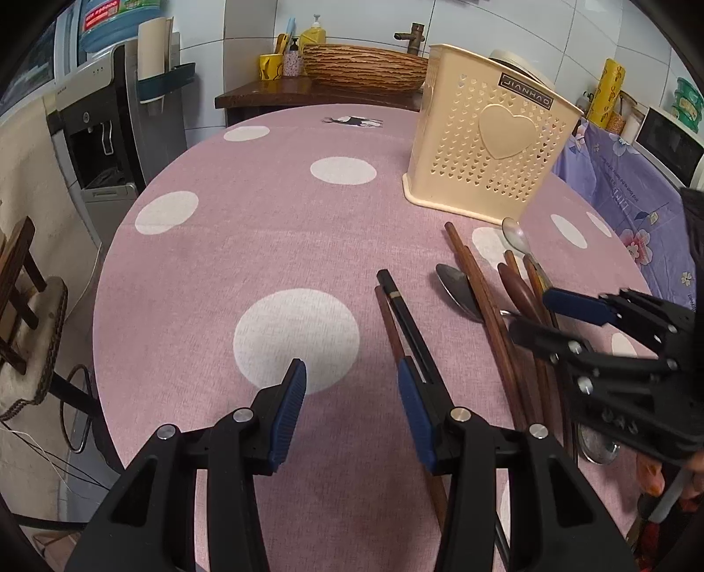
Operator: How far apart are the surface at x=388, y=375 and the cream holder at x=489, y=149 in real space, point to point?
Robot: 197 mm.
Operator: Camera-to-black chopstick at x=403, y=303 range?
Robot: 164 mm.
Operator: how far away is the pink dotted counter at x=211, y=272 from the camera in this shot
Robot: 166 mm.
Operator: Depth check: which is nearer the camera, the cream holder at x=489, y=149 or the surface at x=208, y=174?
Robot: The cream holder at x=489, y=149.
